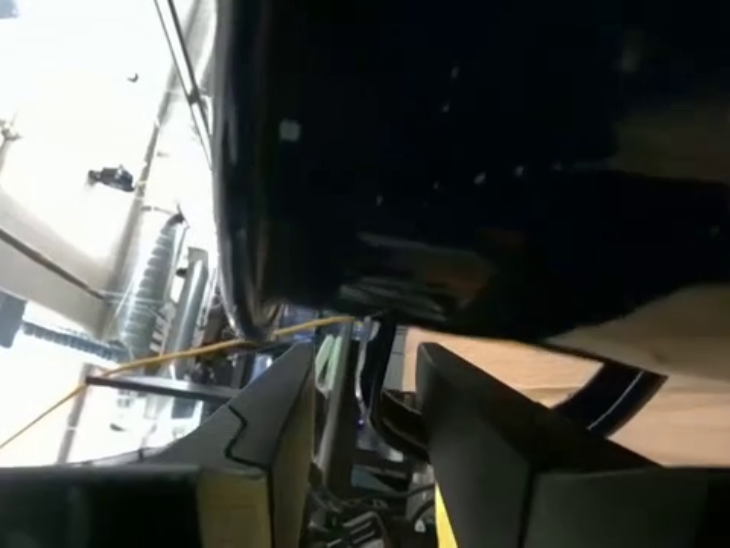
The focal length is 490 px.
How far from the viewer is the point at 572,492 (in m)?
0.055

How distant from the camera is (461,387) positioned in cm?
8.3

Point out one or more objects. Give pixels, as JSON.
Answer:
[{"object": "mug", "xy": [498, 152]}]

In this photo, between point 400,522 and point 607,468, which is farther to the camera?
point 400,522

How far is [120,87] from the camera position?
132.58 inches

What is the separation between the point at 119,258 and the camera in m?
3.847

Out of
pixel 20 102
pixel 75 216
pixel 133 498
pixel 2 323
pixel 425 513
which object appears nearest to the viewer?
pixel 133 498

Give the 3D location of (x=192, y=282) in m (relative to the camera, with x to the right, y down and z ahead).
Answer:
(-1.619, 0.078, 4.475)

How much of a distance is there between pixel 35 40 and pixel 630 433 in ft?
10.590

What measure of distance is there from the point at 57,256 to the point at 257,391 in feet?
11.850

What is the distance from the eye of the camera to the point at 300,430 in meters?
0.080

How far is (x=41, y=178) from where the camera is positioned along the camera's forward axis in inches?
109.75

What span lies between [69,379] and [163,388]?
2.755 meters

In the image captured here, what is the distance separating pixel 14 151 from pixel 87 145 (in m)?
0.660

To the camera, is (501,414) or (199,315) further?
(199,315)

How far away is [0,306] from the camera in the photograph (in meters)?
2.224

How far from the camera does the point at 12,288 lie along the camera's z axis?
2.735 m

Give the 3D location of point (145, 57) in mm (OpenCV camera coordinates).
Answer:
(-1660, -1639, 3569)
